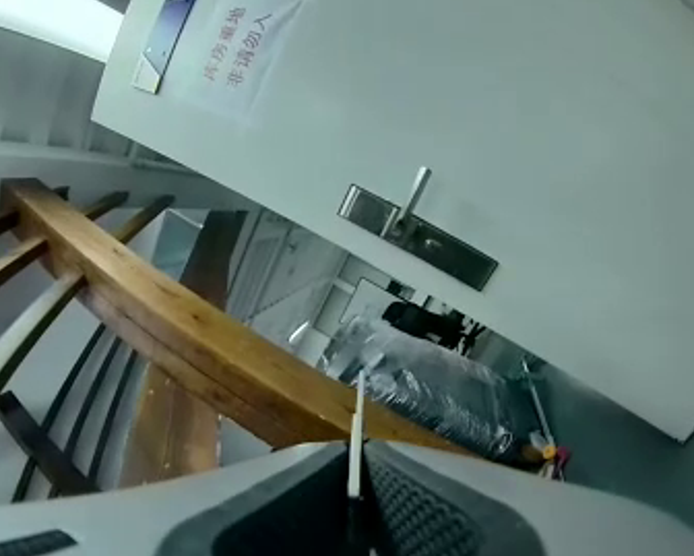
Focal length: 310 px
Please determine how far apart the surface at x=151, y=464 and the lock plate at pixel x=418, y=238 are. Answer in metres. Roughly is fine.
0.70 metres

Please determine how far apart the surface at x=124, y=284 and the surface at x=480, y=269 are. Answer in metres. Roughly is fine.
0.83 metres

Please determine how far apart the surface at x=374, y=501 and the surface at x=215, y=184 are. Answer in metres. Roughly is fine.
2.35 metres

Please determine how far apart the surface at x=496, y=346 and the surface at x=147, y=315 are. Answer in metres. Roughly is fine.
2.43 metres

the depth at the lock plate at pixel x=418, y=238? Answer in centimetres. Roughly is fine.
63 centimetres

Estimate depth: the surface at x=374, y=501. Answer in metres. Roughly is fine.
0.09 metres

